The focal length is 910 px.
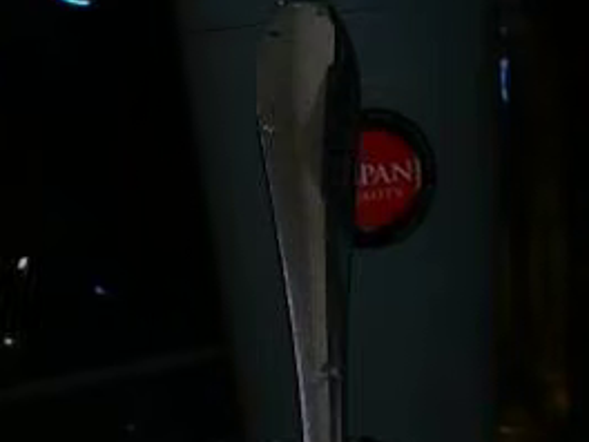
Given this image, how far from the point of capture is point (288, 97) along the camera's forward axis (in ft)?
0.386

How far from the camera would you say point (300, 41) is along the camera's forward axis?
122mm

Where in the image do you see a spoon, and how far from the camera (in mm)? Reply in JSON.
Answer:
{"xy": [302, 202], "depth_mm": 110}

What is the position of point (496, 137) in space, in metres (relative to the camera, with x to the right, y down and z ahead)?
(0.078, -0.032, 0.358)

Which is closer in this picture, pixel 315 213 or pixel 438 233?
pixel 315 213

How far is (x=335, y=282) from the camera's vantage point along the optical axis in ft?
0.346

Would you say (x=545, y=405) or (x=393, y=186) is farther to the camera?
(x=545, y=405)

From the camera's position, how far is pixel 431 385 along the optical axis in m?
0.360

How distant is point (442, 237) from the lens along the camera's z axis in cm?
34.6

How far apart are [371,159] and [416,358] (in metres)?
0.083

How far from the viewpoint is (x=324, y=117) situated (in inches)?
4.54

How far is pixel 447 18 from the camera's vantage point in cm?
32.9

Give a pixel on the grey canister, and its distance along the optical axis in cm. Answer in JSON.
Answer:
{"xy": [402, 184], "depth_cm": 33.2}

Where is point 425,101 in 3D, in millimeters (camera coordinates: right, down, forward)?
(46, -42, 330)

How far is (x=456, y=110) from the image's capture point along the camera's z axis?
1.106ft

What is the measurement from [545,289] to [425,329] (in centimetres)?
11.6

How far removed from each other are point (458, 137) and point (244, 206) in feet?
0.278

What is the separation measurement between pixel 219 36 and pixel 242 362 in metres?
0.136
